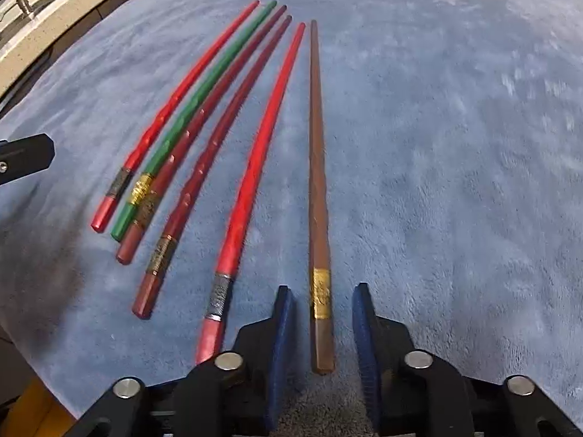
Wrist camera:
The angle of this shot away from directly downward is 31°.
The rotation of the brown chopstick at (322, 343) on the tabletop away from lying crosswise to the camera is 89°.
